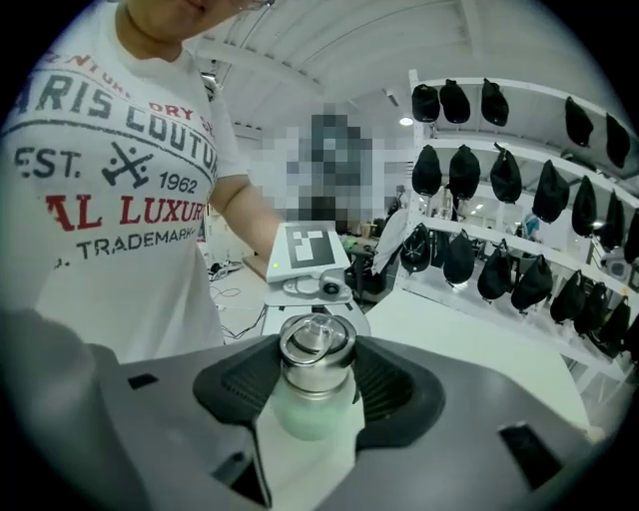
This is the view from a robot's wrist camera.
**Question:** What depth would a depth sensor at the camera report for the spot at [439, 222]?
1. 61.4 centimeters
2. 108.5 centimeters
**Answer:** 1

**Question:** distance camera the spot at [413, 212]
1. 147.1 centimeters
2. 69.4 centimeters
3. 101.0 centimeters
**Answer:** 2

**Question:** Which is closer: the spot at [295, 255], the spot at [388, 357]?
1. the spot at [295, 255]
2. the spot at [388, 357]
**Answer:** 2

